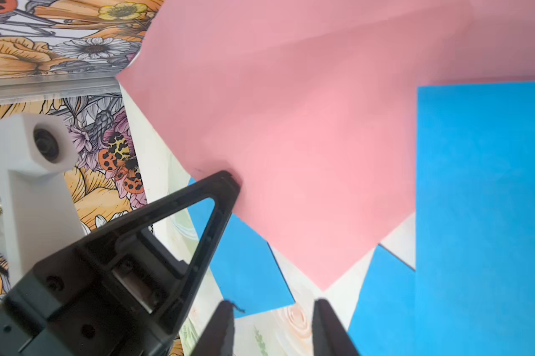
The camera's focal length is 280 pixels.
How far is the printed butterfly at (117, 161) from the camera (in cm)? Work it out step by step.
Actual size: about 13.1 cm
Edges: (108, 143), (134, 193)
Size in pixels = sqrt((134 - 108)^2 + (193 - 143)^2) = 56 px
Depth = focal length * actual size / size in pixels = 280 * 13.1 / 56 = 65.5 cm
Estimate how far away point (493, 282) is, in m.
0.134
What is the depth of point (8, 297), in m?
0.124
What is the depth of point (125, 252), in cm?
16.0
